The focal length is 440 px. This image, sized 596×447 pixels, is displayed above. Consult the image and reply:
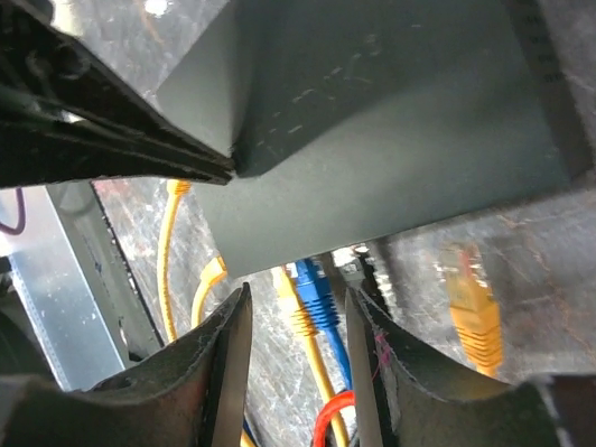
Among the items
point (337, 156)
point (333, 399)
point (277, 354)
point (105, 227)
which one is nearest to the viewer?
point (337, 156)

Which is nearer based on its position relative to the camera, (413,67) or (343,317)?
(413,67)

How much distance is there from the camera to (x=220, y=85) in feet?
0.594

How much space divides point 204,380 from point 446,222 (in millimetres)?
106

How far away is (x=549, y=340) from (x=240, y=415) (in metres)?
0.101

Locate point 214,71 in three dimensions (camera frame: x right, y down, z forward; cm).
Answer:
(-3.4, -6.2, 18.0)

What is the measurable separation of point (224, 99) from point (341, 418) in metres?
0.152

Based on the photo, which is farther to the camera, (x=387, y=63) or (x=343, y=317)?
(x=343, y=317)

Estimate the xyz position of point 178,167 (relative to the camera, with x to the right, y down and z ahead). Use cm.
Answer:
(-4.3, -2.0, 16.1)

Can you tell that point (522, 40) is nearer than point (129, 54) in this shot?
Yes

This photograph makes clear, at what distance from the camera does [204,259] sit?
0.284m

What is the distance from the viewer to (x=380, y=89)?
0.129 metres

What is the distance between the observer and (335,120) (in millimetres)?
144

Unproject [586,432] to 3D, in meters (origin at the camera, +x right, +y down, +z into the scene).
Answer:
(0.021, 0.015, 0.031)

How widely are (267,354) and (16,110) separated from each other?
19.4 centimetres

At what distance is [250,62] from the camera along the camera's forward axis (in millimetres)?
165

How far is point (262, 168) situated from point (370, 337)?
0.314 feet

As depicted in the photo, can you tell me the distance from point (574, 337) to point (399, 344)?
76mm

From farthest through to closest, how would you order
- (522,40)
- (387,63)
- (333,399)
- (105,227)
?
(105,227)
(333,399)
(387,63)
(522,40)

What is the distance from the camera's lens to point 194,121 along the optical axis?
0.660ft

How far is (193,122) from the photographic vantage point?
202 mm

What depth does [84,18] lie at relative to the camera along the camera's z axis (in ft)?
0.999

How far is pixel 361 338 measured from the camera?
11.0cm
